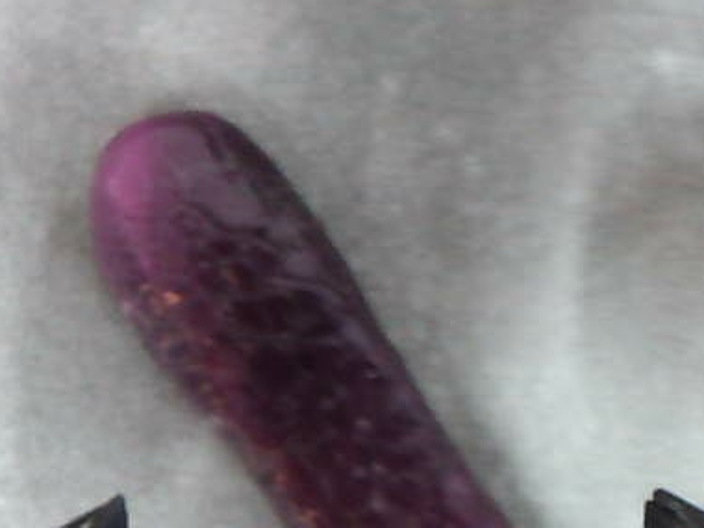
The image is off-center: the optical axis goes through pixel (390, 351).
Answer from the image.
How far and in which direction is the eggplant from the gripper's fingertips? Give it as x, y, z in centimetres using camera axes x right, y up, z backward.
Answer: (-2.8, 3.7, -2.4)
